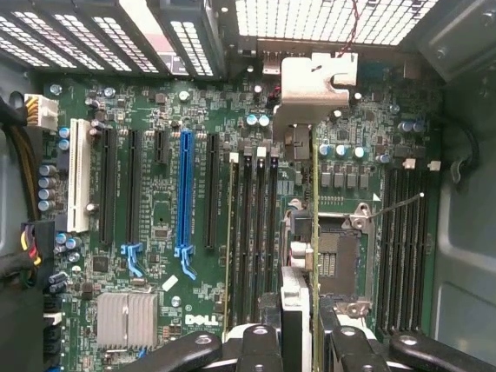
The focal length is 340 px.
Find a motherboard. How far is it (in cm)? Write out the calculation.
Position in the image: (176, 202)
Opposite edges: (57, 233), (435, 216)
Span in the image = √((435 − 57)² + (233 − 216)²) = 378 px
Actual span ≈ 30.6 cm
Depth = focal length × actual span ÷ span in the image = 340 × 30.6 ÷ 378 = 27.5 cm
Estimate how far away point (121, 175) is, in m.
0.27
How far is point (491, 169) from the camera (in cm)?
22.9
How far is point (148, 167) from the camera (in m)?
0.27
